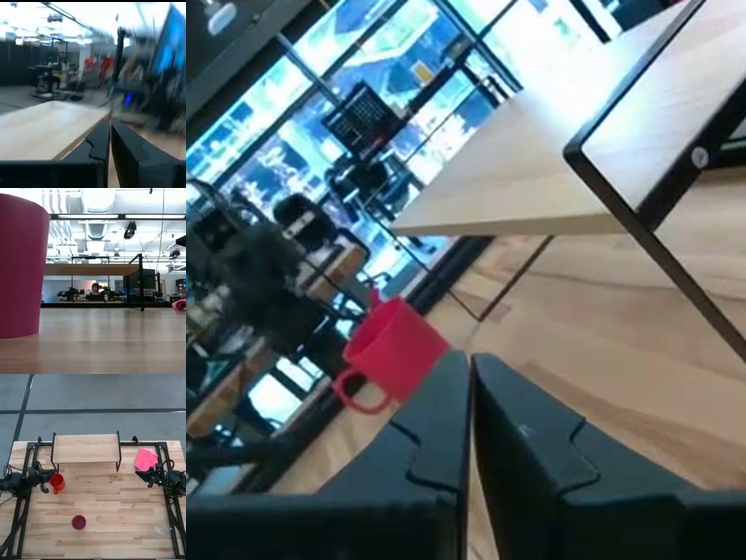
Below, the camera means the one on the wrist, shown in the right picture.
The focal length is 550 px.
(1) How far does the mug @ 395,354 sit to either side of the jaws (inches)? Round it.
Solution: Left by 2 in
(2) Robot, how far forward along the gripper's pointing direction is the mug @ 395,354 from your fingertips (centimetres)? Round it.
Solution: 38 cm
